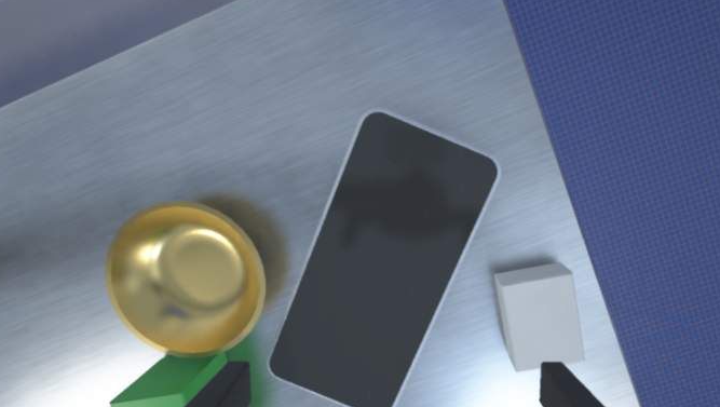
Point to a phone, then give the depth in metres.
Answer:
(381,261), 0.220 metres

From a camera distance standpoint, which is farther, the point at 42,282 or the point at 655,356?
the point at 655,356

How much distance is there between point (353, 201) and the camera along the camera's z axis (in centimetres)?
21.8

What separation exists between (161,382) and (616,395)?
24.0 cm

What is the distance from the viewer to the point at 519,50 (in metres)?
0.206

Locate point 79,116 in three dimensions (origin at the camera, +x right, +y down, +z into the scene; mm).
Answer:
(-146, -45, 239)

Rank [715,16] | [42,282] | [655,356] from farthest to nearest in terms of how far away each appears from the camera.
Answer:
[655,356]
[715,16]
[42,282]

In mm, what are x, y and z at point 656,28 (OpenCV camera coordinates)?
(680, -399, 937)

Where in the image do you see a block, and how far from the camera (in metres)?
(540, 316), 0.202 metres

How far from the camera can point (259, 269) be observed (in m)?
0.214

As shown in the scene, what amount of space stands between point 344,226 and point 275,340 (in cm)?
7.4

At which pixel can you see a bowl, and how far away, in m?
(185, 279), 0.240 m

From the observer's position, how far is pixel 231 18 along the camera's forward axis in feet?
0.730

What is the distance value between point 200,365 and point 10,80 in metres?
0.430

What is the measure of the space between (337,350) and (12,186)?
0.647ft

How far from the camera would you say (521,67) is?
20.7 cm

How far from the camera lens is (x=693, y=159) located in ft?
3.148

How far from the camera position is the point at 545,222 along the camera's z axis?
0.215 m

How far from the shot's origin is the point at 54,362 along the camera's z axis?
26.1 centimetres
